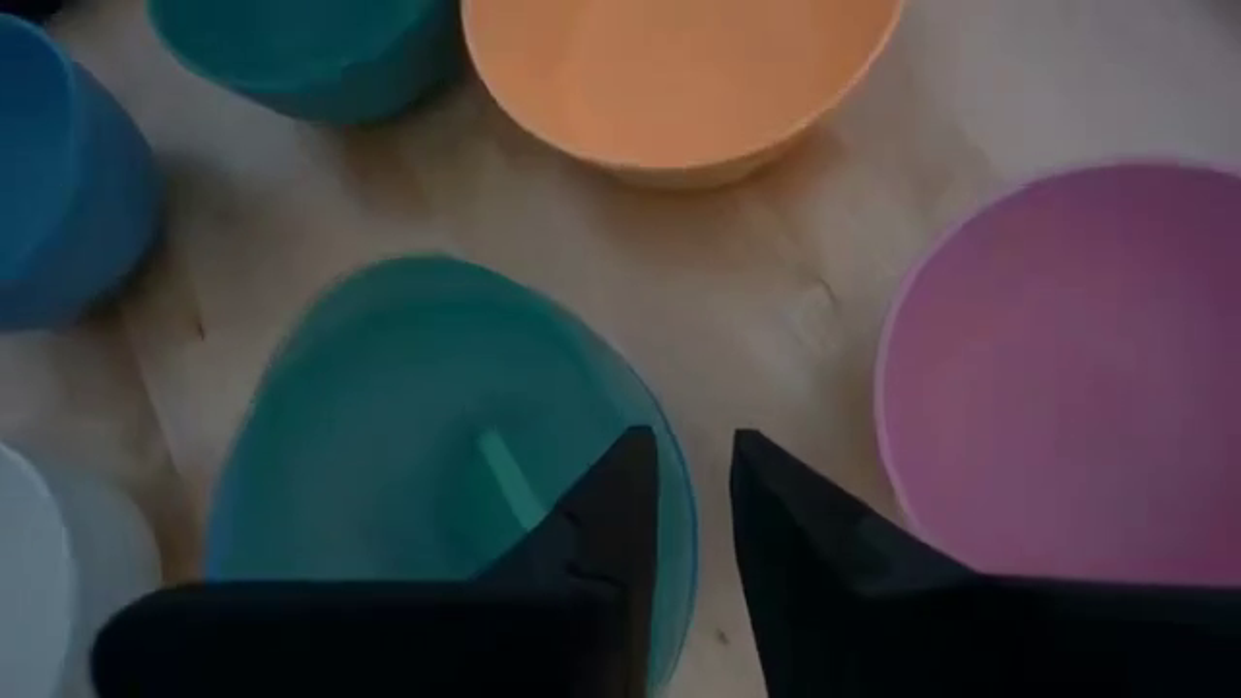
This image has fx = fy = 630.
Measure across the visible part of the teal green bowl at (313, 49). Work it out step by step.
True span: about 11.3 cm
Opposite edges: (183, 62), (458, 62)
Apparent span = 458 - 183 = 275 px
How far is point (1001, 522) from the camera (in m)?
0.222
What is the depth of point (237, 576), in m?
0.218
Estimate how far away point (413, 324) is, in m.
0.237
